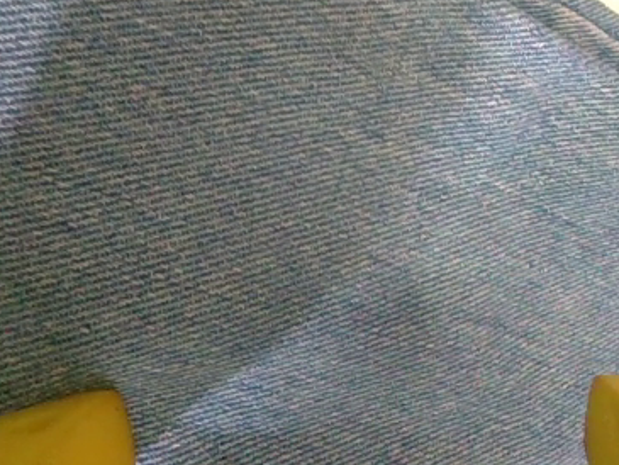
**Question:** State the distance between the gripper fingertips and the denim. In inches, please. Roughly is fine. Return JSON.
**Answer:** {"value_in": 2}

